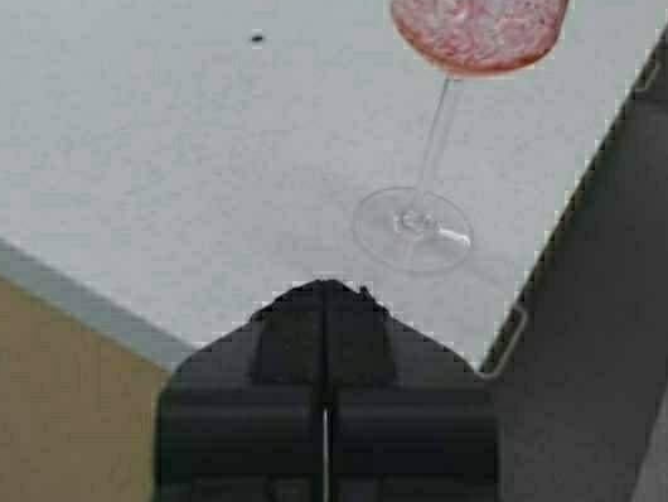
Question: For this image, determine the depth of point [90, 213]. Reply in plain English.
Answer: The camera sees point [90, 213] at a depth of 18.2 in.

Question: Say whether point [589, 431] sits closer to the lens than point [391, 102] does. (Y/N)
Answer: N

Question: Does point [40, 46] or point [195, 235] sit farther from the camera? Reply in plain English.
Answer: Comparing point [40, 46] with point [195, 235], the object at greater depth is point [40, 46].

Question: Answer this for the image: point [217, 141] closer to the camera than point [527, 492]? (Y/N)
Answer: Y

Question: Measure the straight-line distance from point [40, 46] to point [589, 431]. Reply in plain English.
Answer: In the real scene, point [40, 46] and point [589, 431] are separated by 44.7 in, point to point.

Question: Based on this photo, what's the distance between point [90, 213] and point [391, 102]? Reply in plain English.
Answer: Point [90, 213] and point [391, 102] sit about 8.8 in from each other.

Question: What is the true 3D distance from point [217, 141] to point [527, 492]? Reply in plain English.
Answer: Taking depth into account, point [217, 141] and point [527, 492] are 38.5 in apart.

